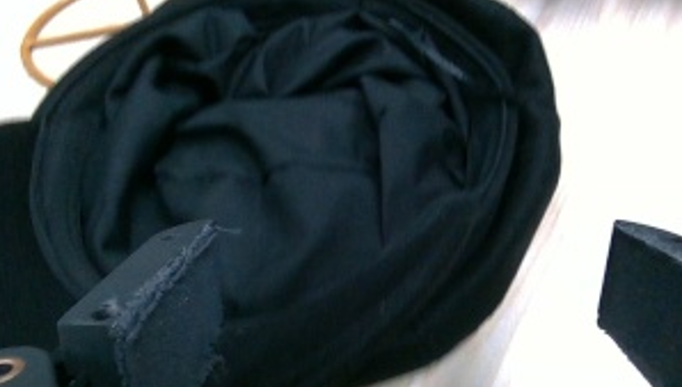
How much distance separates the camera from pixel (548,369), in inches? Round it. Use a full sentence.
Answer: From the lens, pixel (548,369) is about 7 in away.
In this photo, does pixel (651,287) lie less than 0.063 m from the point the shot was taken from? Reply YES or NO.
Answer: NO
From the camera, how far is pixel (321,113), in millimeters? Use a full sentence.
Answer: The z-distance from the camera to pixel (321,113) is 220 mm.
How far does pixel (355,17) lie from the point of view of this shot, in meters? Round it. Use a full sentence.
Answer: In camera coordinates, pixel (355,17) has a depth of 0.25 m.
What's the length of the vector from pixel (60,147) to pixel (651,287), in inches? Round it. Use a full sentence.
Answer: As the crow flies, pixel (60,147) to pixel (651,287) is 9 in.
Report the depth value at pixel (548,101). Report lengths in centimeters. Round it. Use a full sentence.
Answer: Relative to the camera, pixel (548,101) sits at a depth of 20 cm.
